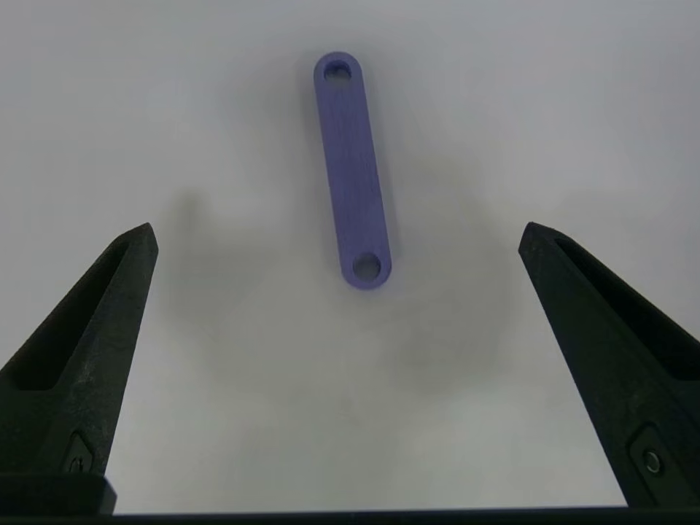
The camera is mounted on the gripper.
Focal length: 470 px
(1) narrower than 40 mm, the purple strip? Return a boolean.
Solution: true
(2) Guess the length of the purple strip. Report lengths in millimetres. A rough figure will do. Reply in plain English.
Solution: Looks like 87 mm.
